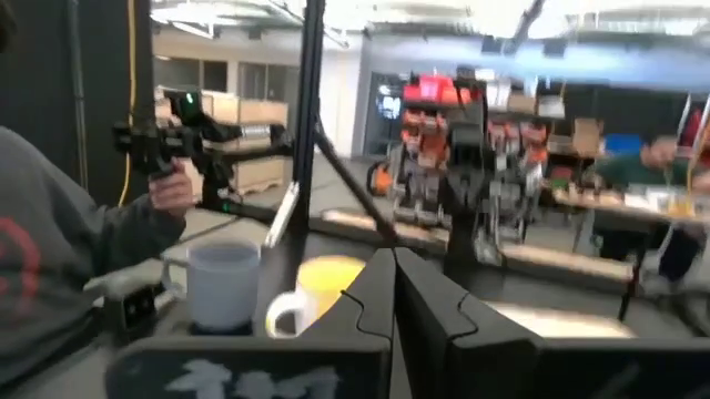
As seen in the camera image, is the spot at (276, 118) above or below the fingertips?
In the camera image, the spot at (276, 118) is above the fingertips.
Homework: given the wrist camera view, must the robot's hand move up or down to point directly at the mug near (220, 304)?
Down, toward the mug near (220, 304).
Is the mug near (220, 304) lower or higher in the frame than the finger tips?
The mug near (220, 304) is lower in the frame.
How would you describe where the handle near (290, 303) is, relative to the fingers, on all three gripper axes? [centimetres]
The handle near (290, 303) is 7.6 centimetres left, 16.5 centimetres down and 20.2 centimetres forward.
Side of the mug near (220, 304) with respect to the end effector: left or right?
Left, that's it.
